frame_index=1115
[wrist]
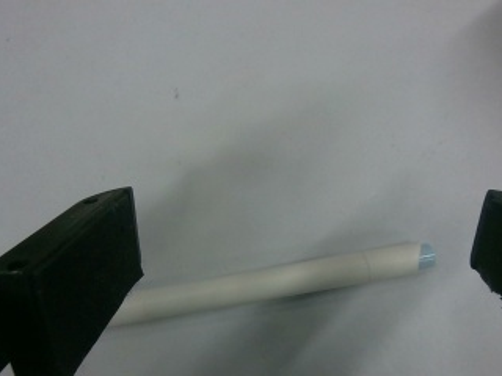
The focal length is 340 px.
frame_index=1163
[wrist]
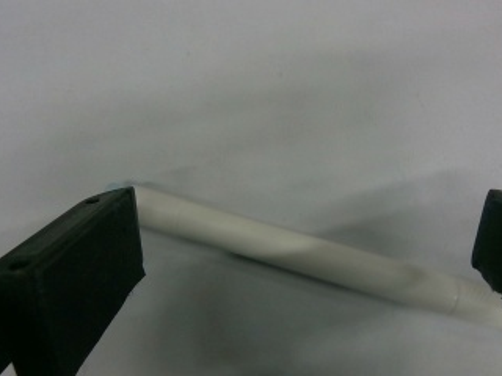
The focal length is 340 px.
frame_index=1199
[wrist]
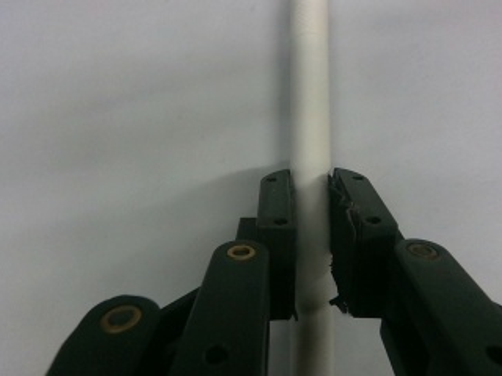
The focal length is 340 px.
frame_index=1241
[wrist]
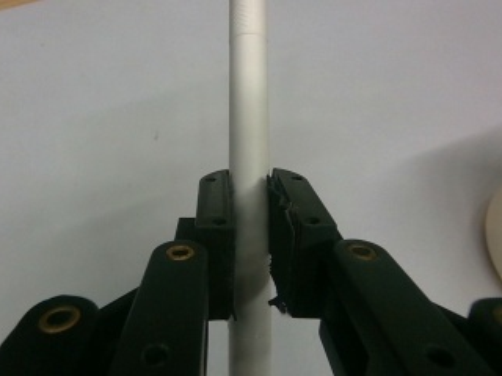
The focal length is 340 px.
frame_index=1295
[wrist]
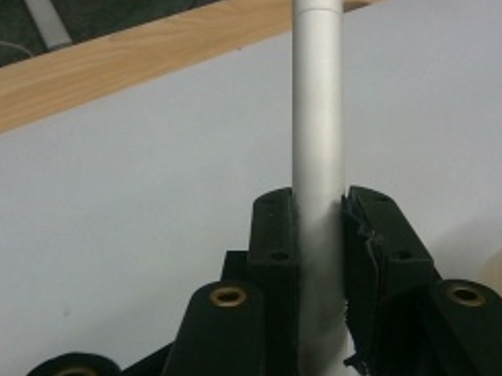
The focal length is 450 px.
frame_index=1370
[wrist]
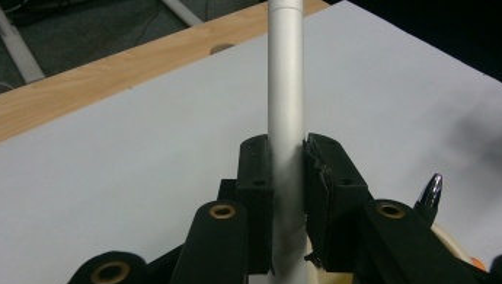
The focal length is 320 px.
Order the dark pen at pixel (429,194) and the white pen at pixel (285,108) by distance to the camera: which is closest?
The white pen
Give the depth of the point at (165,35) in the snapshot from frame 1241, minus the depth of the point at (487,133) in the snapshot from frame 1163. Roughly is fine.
13 cm
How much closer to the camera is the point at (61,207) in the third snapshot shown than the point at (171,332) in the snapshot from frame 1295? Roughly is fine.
12 cm
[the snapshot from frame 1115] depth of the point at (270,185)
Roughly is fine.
Approx. 16 cm
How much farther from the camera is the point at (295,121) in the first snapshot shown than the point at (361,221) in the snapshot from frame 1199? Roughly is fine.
10 cm
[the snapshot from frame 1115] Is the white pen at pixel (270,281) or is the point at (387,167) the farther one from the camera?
The point at (387,167)
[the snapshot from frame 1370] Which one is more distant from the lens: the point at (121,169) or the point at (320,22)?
The point at (320,22)
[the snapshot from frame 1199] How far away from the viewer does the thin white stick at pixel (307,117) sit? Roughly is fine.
Approx. 10 cm
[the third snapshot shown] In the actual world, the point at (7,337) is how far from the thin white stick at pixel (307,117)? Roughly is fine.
Approx. 12 cm
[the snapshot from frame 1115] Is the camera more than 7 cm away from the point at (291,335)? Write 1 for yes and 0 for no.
1
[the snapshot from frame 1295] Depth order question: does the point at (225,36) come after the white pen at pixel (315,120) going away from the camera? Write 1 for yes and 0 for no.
1
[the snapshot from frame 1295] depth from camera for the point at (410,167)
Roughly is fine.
Approx. 31 cm
